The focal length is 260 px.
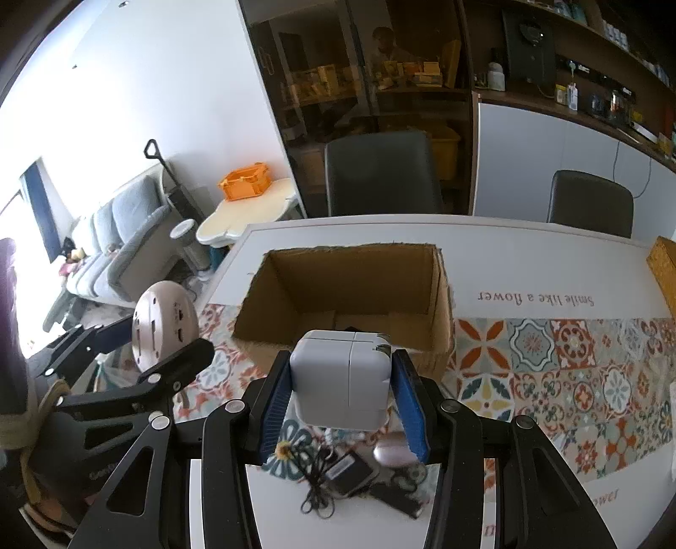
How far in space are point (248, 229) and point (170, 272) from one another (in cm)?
166.9

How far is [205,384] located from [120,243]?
8.280 ft

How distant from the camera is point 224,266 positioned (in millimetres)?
620

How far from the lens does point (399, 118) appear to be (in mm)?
996

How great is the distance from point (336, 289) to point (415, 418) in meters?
0.323

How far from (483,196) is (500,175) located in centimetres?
12.2

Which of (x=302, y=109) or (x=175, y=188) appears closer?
(x=302, y=109)

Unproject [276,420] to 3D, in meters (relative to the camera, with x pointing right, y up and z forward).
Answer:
(-0.023, -0.045, 0.080)

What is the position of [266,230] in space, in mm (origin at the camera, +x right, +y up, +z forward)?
(-208, 166, 687)

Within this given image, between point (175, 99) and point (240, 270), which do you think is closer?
point (240, 270)

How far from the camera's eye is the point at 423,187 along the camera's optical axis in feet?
2.679

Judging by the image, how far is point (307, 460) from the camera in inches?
11.75

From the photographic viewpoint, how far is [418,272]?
33.5cm

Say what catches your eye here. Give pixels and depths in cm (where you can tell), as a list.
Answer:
- white cube-shaped charger [342, 380]: 9.9 cm
- tangled cable [316, 469]
- patterned mat [571, 372]

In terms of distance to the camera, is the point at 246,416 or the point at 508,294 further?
the point at 508,294

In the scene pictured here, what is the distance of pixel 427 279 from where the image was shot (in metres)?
0.343

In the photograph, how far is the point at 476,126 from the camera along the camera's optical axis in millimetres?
740

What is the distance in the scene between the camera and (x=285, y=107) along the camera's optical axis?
0.932 m
